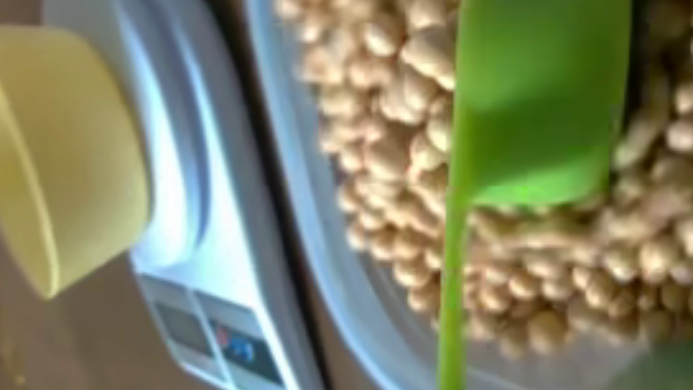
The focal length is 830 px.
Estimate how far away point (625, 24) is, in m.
0.117
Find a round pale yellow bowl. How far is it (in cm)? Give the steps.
Pixel: (42, 108)
Opposite edges: (16, 27), (94, 269)
Size in pixels = √((94 − 16)² + (269 − 27)²) = 254 px
Actual size ≈ 9.9 cm
Distance from the camera = focal length × actual size ÷ size in pixels = 830 × 9.9 ÷ 254 = 32.4 cm
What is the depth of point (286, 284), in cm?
34.3
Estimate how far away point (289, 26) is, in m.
0.157
